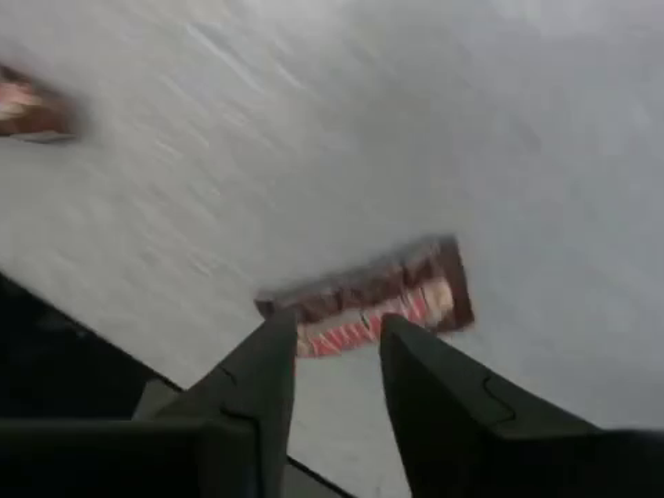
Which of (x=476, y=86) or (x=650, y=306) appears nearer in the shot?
(x=476, y=86)

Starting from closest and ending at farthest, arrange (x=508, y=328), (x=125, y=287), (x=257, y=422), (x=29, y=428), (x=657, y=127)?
(x=29, y=428) < (x=257, y=422) < (x=657, y=127) < (x=508, y=328) < (x=125, y=287)

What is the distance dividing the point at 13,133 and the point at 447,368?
0.190 m

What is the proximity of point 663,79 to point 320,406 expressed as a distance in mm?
205

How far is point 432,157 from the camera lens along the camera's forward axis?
0.172 meters

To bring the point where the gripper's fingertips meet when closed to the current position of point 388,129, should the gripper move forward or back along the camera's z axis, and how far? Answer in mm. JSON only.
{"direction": "forward", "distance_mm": 61}

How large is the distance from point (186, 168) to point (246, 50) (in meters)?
0.058

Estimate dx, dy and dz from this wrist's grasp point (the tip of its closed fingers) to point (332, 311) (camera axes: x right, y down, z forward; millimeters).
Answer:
(-2, 9, 88)

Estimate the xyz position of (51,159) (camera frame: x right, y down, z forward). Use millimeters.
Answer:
(-135, -43, 205)

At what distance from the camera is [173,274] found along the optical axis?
0.223 meters

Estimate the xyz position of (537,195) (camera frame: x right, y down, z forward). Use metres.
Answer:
(0.076, -0.020, 0.172)

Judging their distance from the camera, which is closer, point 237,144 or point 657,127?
point 657,127

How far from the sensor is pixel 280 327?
94 mm

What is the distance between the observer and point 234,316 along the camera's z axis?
22.9cm

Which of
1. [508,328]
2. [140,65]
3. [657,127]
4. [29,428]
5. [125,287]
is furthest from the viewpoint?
[125,287]

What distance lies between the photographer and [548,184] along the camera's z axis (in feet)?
0.555

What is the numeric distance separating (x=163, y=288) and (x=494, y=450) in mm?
203

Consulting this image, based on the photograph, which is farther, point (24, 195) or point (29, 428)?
point (24, 195)

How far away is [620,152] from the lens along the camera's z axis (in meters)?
0.159

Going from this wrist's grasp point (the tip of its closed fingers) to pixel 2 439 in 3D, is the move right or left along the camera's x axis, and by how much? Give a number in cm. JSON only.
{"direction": "left", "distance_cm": 2.8}

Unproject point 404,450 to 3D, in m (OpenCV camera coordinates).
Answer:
(0.014, 0.040, 0.089)

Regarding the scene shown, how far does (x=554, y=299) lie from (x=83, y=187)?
0.219 metres

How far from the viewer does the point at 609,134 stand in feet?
0.517

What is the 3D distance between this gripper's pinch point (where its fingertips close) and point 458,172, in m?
0.091

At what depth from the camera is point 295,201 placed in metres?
0.191

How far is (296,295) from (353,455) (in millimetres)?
114

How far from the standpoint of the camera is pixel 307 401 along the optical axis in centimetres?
24.9
